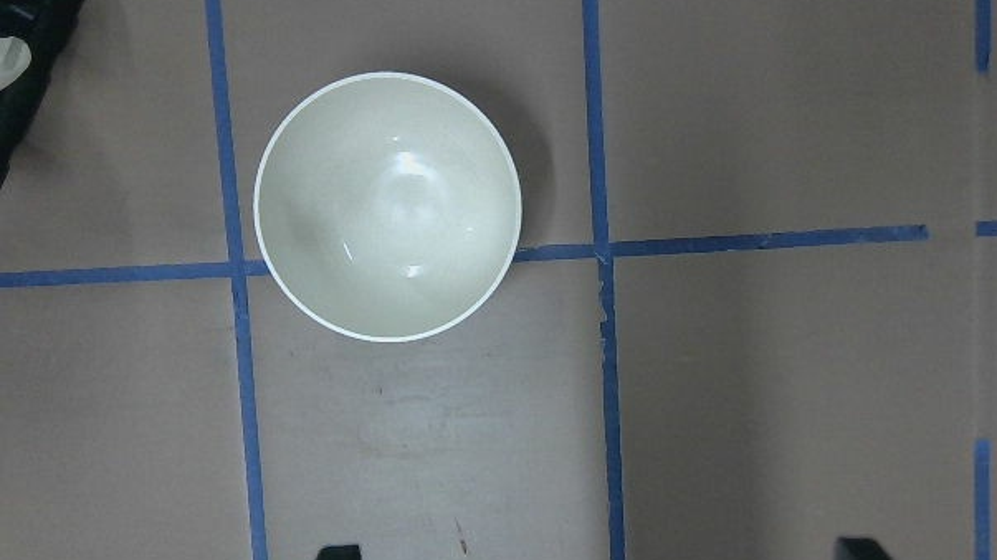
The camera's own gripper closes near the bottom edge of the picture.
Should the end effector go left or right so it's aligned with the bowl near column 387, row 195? left
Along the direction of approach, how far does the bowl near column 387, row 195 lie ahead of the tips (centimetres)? roughly 34.1 cm
